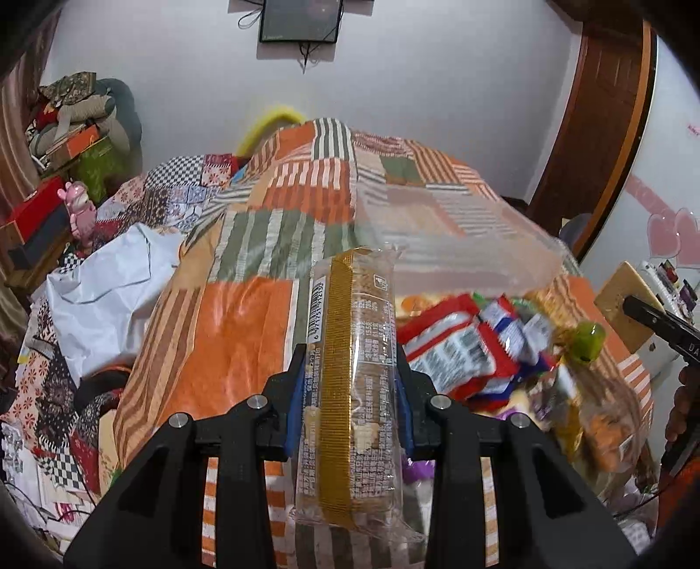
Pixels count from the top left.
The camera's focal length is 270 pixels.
range to the spot at 455,119 (metres) = 1.460
farther object (the spot at 380,334 | the spot at 292,298) = spot at 292,298
the spot at 187,102 depth value (metres) = 1.025
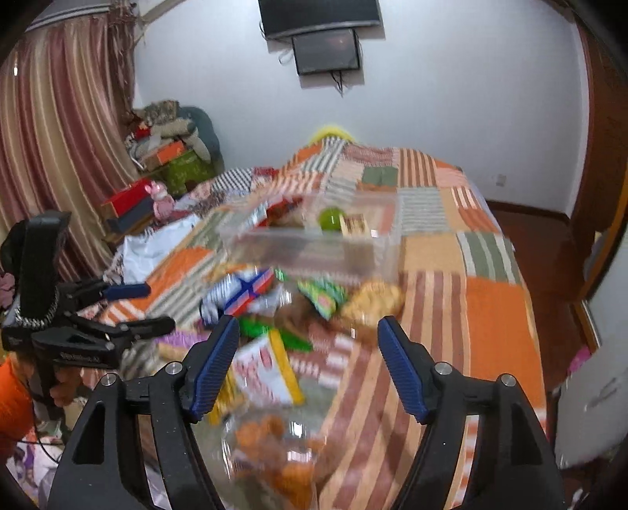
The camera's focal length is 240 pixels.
range to the spot at 215,131 (metres) = 1.626
farther object (the spot at 392,62 | the spot at 176,301) = spot at 392,62
the spot at 117,155 depth value (metres) = 1.308
